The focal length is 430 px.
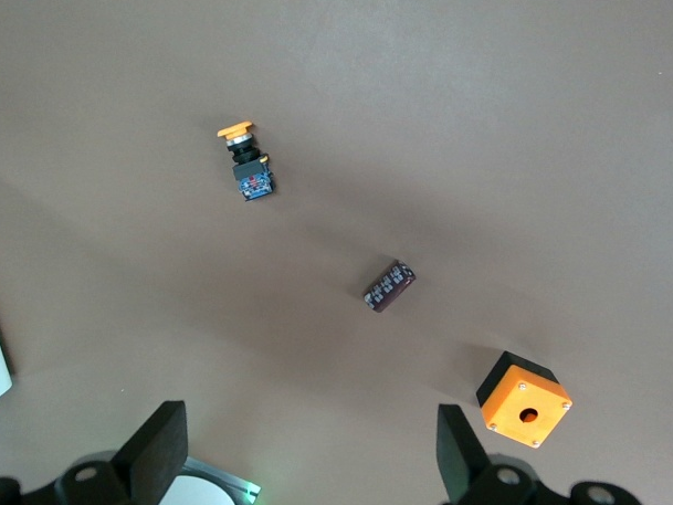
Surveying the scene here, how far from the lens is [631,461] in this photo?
1.907 ft

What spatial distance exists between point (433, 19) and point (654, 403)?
55.4 centimetres

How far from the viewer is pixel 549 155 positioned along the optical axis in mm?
460

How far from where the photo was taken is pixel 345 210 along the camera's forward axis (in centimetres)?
49.9

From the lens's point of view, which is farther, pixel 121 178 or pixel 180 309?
pixel 180 309

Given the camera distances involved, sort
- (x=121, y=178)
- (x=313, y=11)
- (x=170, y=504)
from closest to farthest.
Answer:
(x=313, y=11) → (x=121, y=178) → (x=170, y=504)

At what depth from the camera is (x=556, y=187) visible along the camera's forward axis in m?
0.47

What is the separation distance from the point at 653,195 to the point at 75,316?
2.392 ft

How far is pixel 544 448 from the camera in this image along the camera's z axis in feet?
1.92

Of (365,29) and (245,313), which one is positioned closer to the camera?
(365,29)

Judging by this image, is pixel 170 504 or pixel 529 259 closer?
pixel 529 259

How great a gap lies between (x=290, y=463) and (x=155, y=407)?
21.5 cm

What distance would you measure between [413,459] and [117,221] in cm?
51.6

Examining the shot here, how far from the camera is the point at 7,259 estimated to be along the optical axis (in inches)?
21.97

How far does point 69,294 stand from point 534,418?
2.005 ft

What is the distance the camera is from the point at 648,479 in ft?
1.93

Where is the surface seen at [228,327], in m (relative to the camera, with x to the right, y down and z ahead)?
(-0.143, 0.099, 0.565)

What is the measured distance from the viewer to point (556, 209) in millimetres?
478

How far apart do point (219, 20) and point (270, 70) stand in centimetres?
7.0

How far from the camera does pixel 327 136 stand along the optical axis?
473 mm

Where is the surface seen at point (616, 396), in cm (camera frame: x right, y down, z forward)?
(36.9, 19.0, 55.0)

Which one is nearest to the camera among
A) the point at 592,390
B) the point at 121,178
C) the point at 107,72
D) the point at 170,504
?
the point at 107,72

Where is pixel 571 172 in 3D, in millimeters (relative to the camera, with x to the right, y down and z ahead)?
(259, -88, 464)
